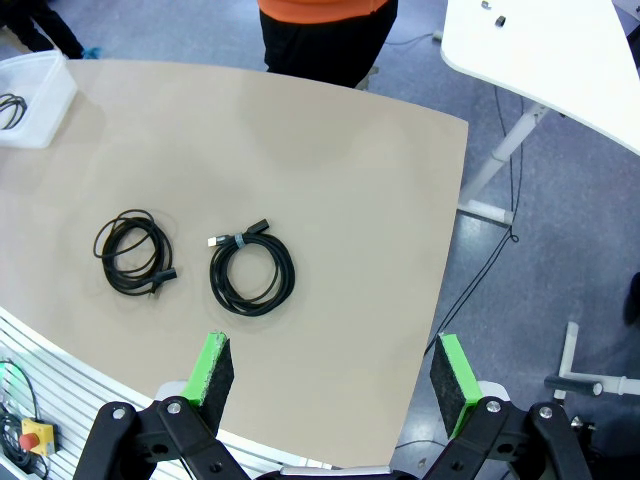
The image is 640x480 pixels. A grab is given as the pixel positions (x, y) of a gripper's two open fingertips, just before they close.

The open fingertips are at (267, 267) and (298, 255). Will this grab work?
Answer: Yes

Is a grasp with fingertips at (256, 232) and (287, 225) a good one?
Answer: No

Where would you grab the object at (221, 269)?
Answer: [[262, 259], [282, 235]]

